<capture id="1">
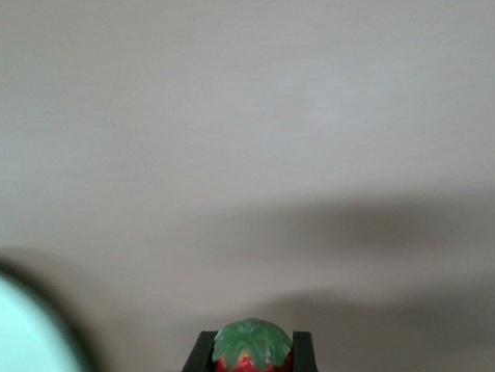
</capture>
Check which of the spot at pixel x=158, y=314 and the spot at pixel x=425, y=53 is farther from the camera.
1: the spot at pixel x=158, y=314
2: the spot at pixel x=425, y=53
1
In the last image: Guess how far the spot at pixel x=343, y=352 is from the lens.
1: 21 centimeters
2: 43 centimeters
1
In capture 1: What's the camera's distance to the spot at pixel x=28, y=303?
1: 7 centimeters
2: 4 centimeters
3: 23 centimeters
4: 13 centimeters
3
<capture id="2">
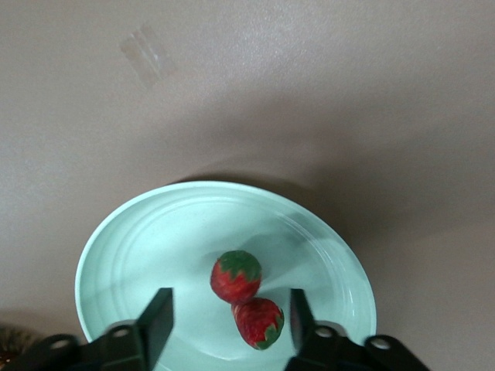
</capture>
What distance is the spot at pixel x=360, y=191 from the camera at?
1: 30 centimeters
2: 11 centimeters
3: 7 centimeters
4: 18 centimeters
4
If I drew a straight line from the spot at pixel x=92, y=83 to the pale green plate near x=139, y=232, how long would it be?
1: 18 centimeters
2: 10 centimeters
2
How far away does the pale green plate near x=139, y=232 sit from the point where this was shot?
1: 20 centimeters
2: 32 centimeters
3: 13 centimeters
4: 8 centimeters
1
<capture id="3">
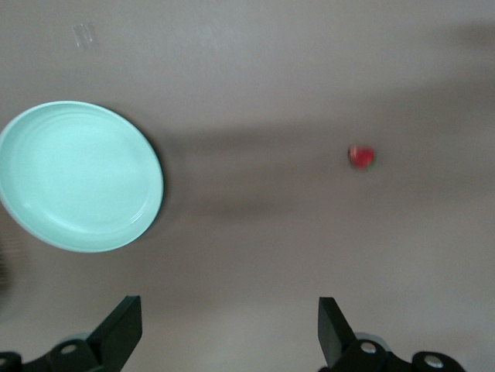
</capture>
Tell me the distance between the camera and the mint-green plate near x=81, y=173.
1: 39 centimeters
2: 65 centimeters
1
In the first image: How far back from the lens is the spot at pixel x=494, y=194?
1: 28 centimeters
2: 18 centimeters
2
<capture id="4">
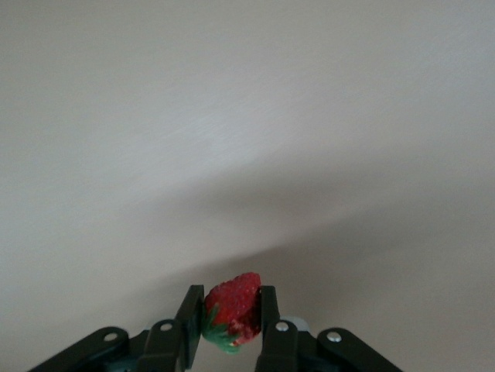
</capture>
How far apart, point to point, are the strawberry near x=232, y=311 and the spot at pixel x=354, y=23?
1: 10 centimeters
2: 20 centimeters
2
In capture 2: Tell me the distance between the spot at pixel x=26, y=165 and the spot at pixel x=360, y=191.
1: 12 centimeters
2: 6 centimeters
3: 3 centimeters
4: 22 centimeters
4
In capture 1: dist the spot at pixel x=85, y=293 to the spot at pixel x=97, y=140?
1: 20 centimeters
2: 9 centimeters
2
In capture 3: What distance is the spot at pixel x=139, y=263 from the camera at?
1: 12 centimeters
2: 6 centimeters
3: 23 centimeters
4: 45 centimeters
4
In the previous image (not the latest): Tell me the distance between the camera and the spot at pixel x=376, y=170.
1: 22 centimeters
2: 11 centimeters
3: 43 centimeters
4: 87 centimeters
3
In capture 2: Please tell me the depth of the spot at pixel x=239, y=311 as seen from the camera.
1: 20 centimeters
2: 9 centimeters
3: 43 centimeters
1
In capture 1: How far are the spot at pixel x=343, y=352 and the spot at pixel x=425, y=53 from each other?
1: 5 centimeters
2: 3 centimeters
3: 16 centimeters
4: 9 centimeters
3
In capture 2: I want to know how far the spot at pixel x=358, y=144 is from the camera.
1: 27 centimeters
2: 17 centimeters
2
